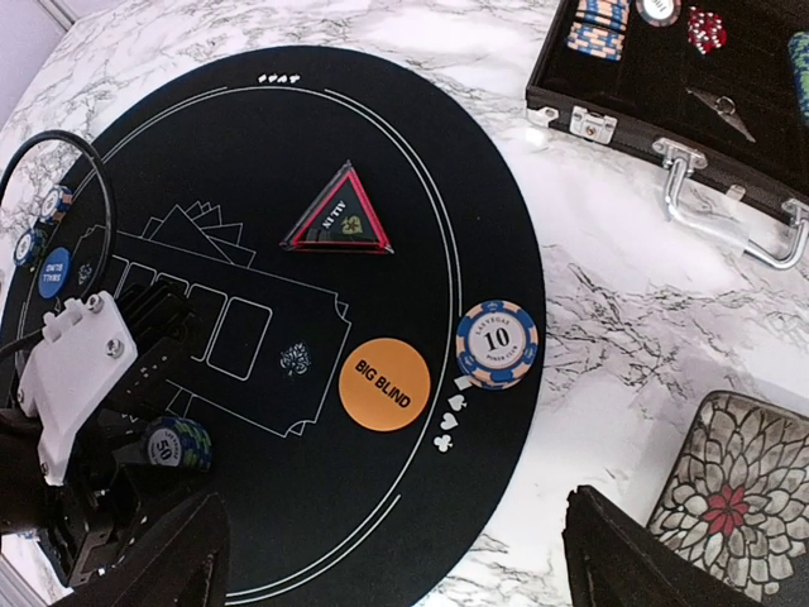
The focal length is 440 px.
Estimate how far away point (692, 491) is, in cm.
16.7
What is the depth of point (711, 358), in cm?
19.6
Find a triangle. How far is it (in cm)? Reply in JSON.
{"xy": [341, 221], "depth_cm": 25.6}
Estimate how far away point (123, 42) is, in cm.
42.6
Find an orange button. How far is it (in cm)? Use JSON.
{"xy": [383, 376], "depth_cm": 22.5}
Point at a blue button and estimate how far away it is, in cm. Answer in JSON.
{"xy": [54, 271], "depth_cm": 30.9}
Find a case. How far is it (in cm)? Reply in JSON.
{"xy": [630, 104], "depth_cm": 21.1}
